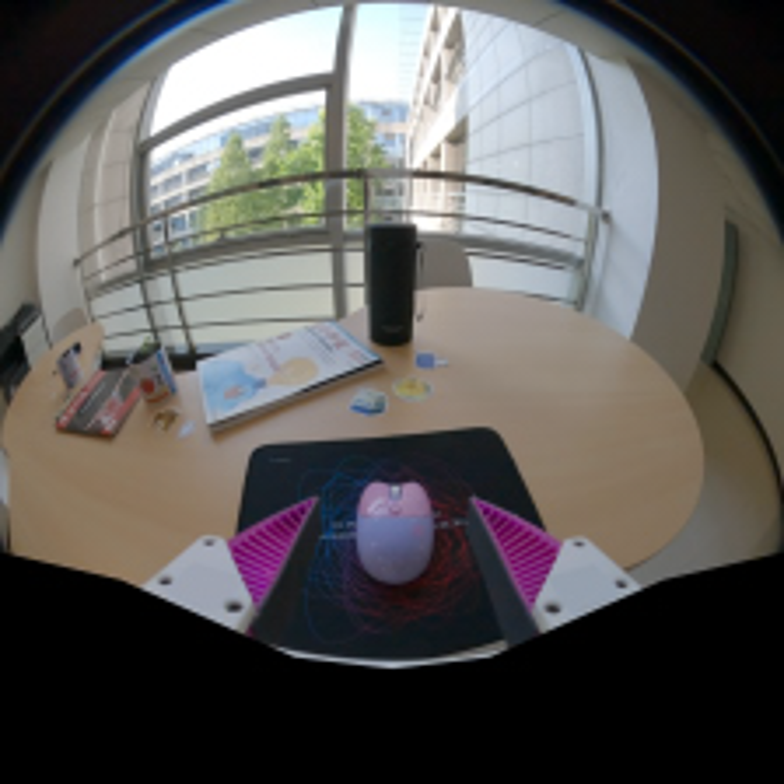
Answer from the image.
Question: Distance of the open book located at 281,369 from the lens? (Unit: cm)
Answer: 46 centimetres

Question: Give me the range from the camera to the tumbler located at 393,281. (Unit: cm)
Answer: 47 centimetres

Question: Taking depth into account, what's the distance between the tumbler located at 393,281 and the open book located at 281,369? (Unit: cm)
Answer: 23 centimetres

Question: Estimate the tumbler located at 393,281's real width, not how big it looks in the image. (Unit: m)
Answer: 0.08 metres

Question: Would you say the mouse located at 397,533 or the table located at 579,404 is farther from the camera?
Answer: the table

